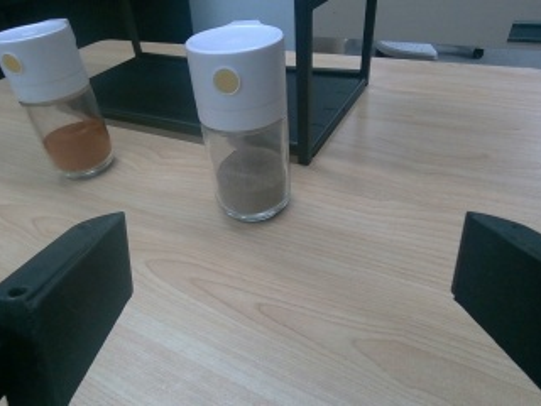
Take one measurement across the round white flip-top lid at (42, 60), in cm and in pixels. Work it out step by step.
Physical span ≈ 6.2 cm
Endpoints: (6, 73), (76, 49)
Apparent span = √((76 - 6)² + (73 - 49)²) = 74 px
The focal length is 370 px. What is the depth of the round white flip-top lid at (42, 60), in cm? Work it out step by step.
Depth = focal length × physical span / apparent span = 370 × 6.2 / 74 = 31.0 cm
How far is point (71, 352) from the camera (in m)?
0.068
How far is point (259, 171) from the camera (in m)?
0.280
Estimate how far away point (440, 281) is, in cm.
25.6
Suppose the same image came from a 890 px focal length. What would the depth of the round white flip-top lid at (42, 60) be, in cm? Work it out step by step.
Depth = focal length × physical span / apparent span = 890 × 6.2 / 74 = 74.6 cm
